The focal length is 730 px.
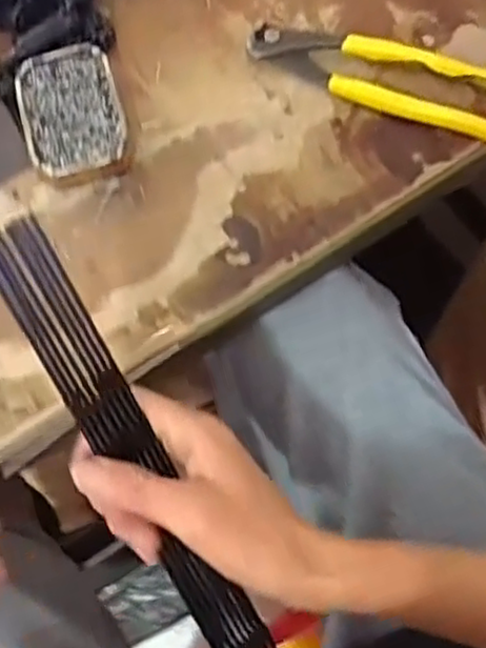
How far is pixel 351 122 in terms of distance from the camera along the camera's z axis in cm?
45.4

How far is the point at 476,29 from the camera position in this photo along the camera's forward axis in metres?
0.464

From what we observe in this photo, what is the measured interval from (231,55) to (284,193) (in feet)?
0.345

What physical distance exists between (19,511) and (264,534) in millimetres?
238

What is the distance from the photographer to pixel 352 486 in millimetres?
453

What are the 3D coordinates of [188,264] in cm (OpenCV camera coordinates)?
(-3.2, -3.5, 43.0)

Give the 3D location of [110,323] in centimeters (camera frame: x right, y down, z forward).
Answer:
(-7.5, 0.0, 41.7)

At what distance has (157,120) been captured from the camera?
461 millimetres

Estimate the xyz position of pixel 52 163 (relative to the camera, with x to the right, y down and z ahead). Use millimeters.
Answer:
(-114, -96, 434)

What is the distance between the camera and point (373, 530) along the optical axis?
1.504ft

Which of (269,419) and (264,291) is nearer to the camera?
(264,291)

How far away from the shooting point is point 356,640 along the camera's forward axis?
1.506 ft

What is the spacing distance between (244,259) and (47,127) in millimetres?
148

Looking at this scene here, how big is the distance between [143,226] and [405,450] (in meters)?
0.209

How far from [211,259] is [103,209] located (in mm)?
76

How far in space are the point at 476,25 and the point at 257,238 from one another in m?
0.199

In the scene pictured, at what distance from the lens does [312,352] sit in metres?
0.456

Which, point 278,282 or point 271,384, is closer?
point 278,282

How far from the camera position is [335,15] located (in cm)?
47.6

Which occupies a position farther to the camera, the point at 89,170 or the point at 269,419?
the point at 269,419

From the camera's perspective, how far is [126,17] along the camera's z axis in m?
0.488
